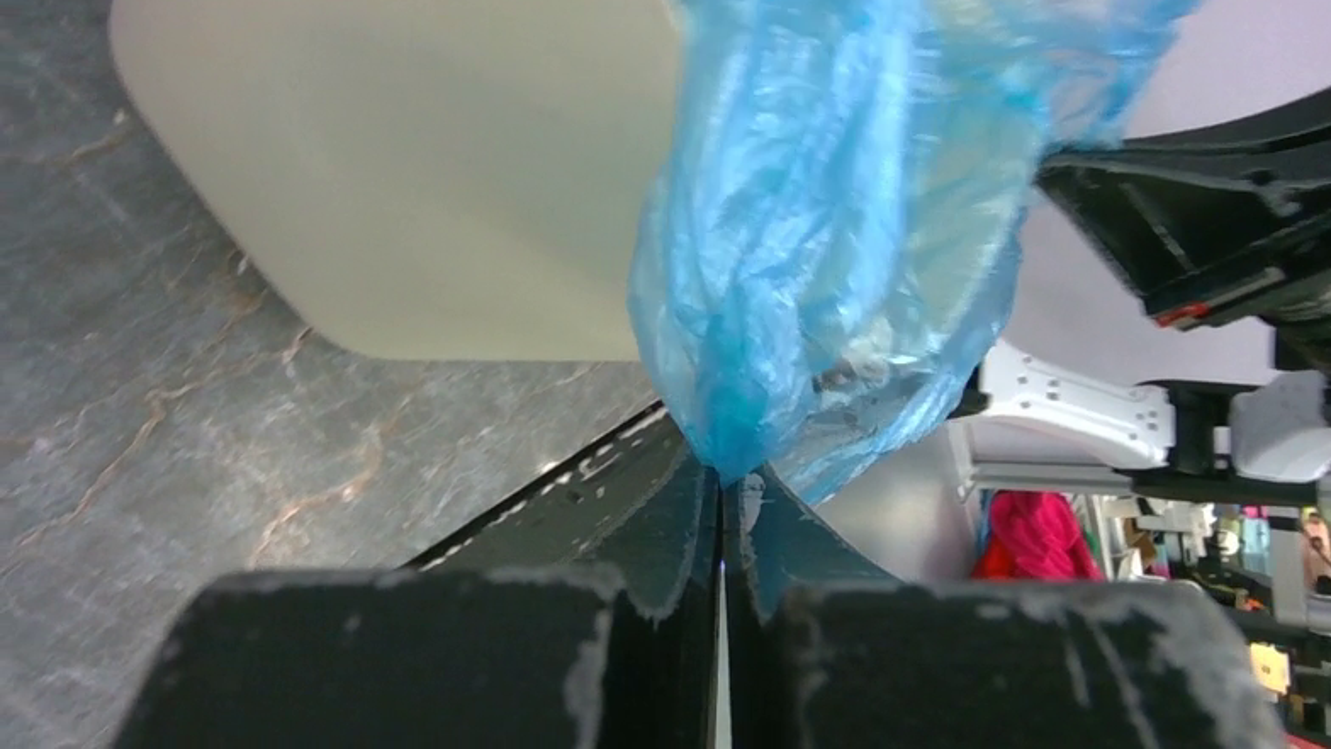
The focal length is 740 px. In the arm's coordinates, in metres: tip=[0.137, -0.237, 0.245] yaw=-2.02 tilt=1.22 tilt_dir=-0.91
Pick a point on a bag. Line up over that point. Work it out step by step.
Bag: at (849, 223)
Going straight down, the gripper lands at: (274, 434)
Error right in the image ≈ -0.006 m (measured in the arm's xy plane; from this camera angle, the point appears right of the landing spot)
Error up in the image ≈ 0.036 m
Image right, in the arm's axes = (cos(yaw), sin(yaw)) = (cos(-2.02), sin(-2.02)) = (-0.434, -0.901)
Image up, in the arm's axes = (-sin(yaw), cos(yaw)) = (0.901, -0.434)
Move = error right × image right + error up × image up = -0.006 × (-0.434, -0.901) + 0.036 × (0.901, -0.434) = (0.035, -0.010) m
Target = tip + move = (0.137, -0.237) + (0.035, -0.010) = (0.172, -0.247) m
Length of the move = √(0.035² + (-0.010)²) = 0.036 m
Lined up before moving (within 0.02 m)? 0.036 ≥ 0.02, so no
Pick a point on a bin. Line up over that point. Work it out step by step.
Bin: at (408, 138)
Going straight down, the gripper lands at: (274, 434)
Error right in the image ≈ -0.033 m (measured in the arm's xy plane; from this camera angle, the point appears right of the landing spot)
Error up in the image ≈ 0.072 m
Image right, in the arm's axes = (cos(yaw), sin(yaw)) = (cos(-2.02), sin(-2.02)) = (-0.434, -0.901)
Image up, in the arm's axes = (-sin(yaw), cos(yaw)) = (0.901, -0.434)
Move = error right × image right + error up × image up = -0.033 × (-0.434, -0.901) + 0.072 × (0.901, -0.434) = (0.079, -0.002) m
Target = tip + move = (0.137, -0.237) + (0.079, -0.002) = (0.216, -0.239) m
Length of the move = √(0.079² + (-0.002)²) = 0.079 m
Lined up before moving (within 0.02 m)? 0.079 ≥ 0.02, so no
